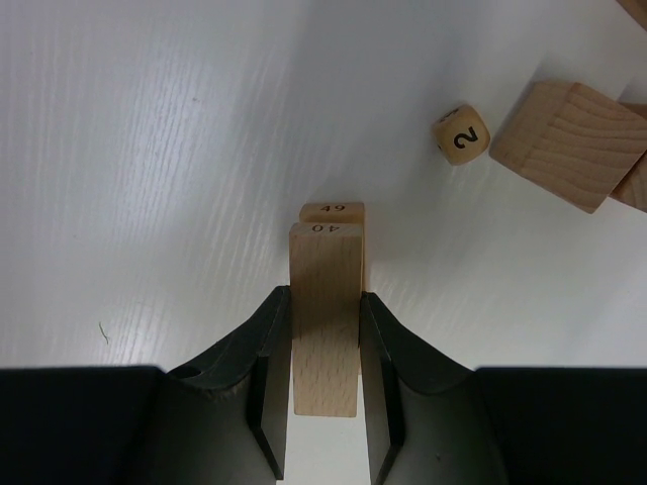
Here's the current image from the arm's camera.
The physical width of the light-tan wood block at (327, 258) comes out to 2 cm.
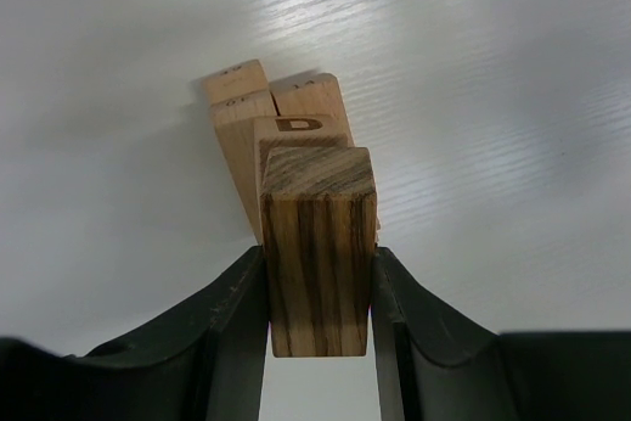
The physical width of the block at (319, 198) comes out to 3 cm.
